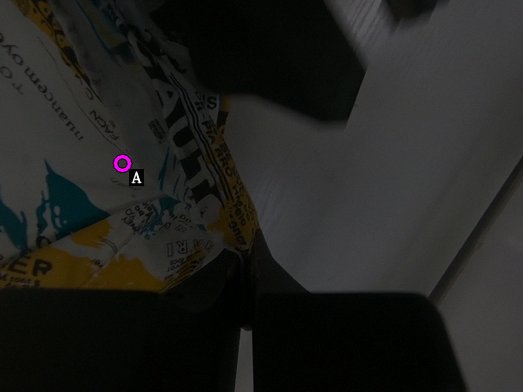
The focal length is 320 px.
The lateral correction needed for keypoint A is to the left.
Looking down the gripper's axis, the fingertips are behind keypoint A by 3.7 cm.
